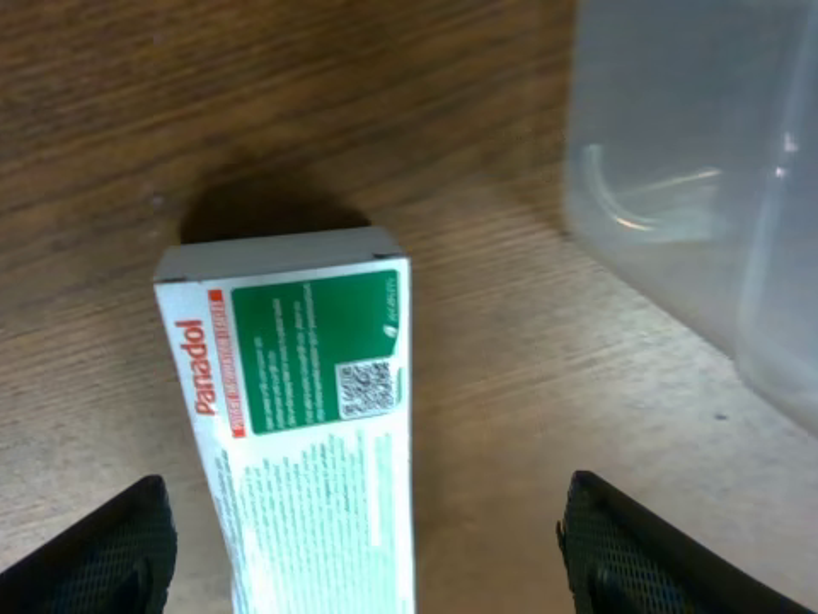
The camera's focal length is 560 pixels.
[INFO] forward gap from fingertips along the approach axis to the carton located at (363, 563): 27mm.
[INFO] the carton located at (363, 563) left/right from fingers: 2mm left.
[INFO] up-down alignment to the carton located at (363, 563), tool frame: 48mm down.
